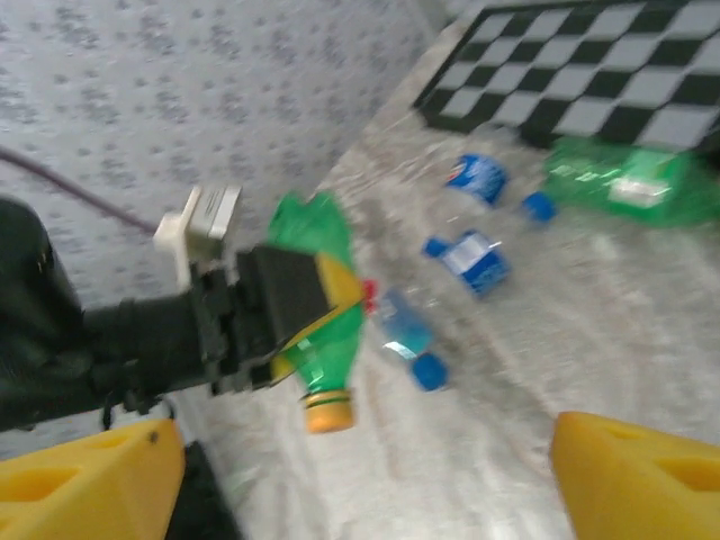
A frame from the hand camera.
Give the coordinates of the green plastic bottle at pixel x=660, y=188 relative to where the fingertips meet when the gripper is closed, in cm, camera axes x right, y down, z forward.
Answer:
(22.8, -9.8, 23.9)
